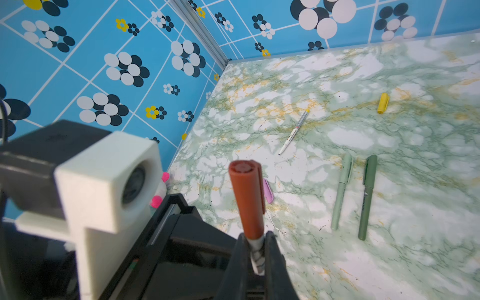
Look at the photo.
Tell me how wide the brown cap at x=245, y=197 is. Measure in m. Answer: Close to 0.013 m.
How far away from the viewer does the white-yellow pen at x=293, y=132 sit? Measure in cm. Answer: Around 41.3 cm.
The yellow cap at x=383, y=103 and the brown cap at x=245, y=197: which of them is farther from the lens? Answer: Looks like the yellow cap.
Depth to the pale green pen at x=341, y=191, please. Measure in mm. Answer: It's about 306 mm away.
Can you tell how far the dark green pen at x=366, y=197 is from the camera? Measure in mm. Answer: I'd estimate 284 mm.
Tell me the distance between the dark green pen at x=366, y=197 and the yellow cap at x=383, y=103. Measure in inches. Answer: Approximately 7.2 in.
